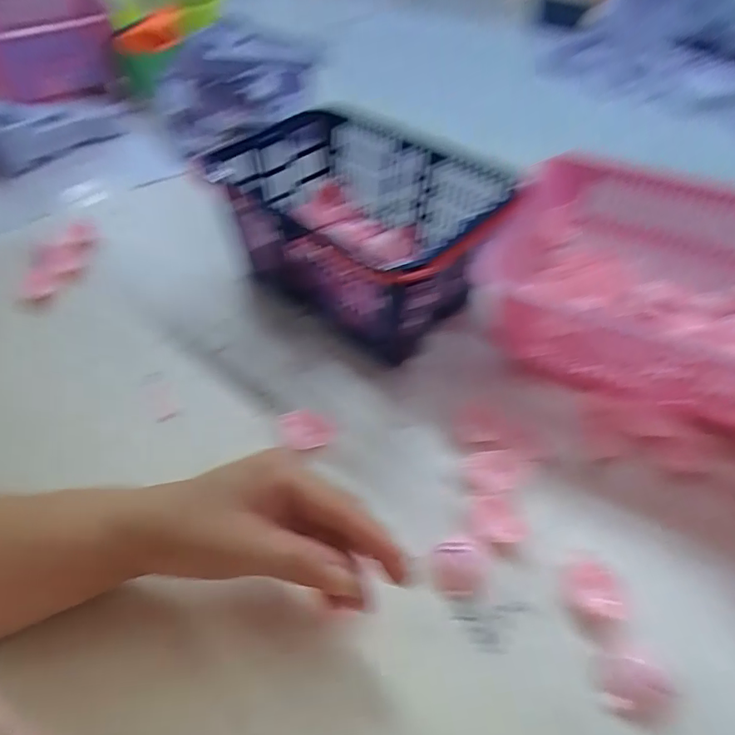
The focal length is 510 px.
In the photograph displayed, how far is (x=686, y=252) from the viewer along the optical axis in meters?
0.45

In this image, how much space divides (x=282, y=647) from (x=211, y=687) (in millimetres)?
40

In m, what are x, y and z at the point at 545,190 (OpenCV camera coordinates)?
(0.159, -0.158, 0.454)

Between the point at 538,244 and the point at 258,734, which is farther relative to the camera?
the point at 538,244

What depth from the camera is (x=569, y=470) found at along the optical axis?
344 mm

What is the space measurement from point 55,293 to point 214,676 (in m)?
0.37

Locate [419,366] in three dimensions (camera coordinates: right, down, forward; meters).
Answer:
(0.043, -0.001, 0.416)

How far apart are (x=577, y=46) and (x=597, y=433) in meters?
0.82

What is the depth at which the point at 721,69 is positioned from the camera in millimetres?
777

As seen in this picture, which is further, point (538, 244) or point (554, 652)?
point (538, 244)

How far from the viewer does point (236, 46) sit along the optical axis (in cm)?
66.1

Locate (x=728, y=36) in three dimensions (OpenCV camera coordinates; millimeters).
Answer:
(572, -525, 804)

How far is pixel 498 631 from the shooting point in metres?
0.28

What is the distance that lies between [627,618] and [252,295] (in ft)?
1.22

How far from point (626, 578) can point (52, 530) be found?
305mm

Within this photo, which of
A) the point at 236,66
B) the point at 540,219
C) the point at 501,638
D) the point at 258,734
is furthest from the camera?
the point at 236,66

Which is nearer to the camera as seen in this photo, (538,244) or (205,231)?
(538,244)

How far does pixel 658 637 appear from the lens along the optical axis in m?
0.27

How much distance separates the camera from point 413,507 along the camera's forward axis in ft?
1.13

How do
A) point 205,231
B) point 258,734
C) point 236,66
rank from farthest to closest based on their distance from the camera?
point 236,66, point 205,231, point 258,734

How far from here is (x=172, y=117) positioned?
66.6cm

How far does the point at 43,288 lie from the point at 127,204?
149 millimetres

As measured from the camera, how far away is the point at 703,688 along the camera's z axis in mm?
262
